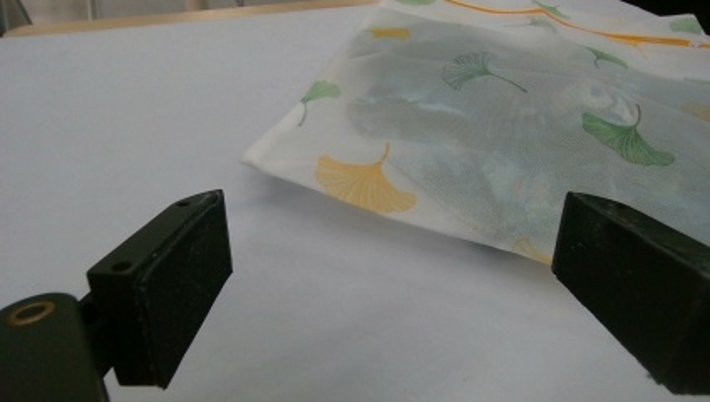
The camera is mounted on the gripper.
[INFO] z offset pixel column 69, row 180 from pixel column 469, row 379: 56 mm
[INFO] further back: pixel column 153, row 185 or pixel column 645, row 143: pixel column 645, row 143
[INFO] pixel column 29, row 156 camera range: 219 mm
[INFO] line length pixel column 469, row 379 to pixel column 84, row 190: 225 mm
